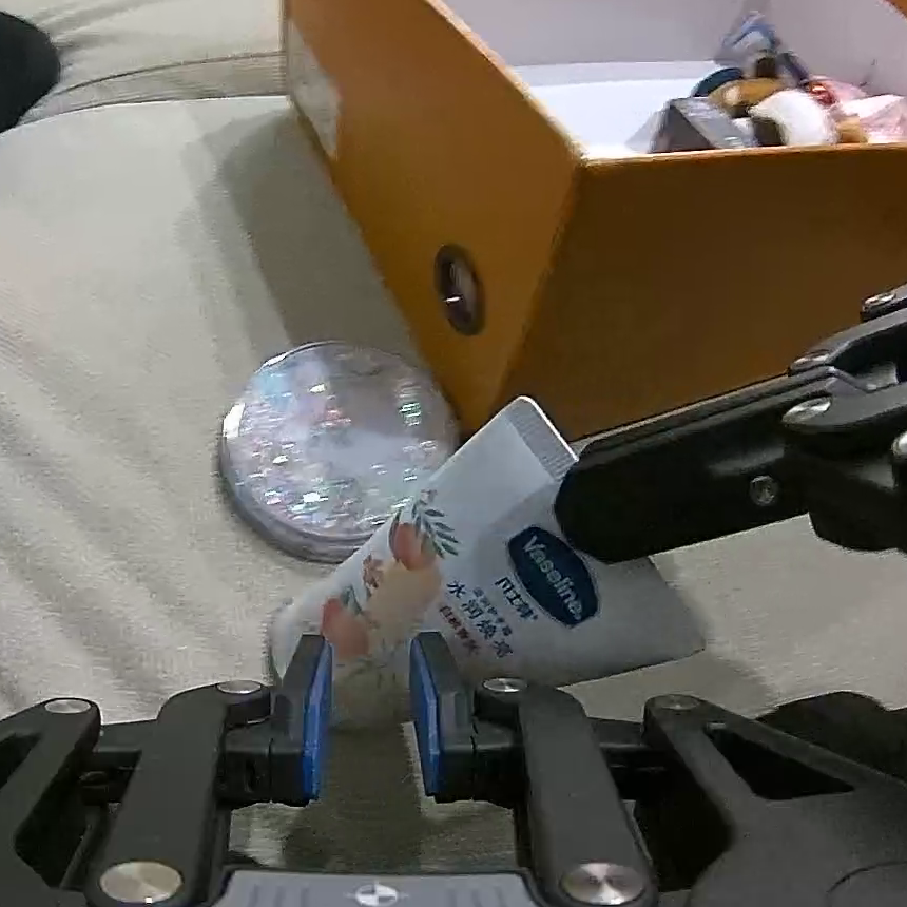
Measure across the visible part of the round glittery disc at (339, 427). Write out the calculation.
Actual size ~ 7.3 cm
Opposite edges: (245, 522), (406, 361)
Size in the image = sqrt((406 - 245)**2 + (522 - 361)**2) = 228 px
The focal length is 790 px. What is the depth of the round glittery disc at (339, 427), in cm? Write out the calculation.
Distance from the camera = focal length * actual size / size in the image = 790 * 7.3 / 228 = 25.3 cm
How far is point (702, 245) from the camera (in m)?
0.18
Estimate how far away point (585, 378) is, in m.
0.21
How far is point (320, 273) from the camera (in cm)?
28.1
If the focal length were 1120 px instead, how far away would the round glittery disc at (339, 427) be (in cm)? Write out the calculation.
Distance from the camera = focal length * actual size / size in the image = 1120 * 7.3 / 228 = 35.9 cm
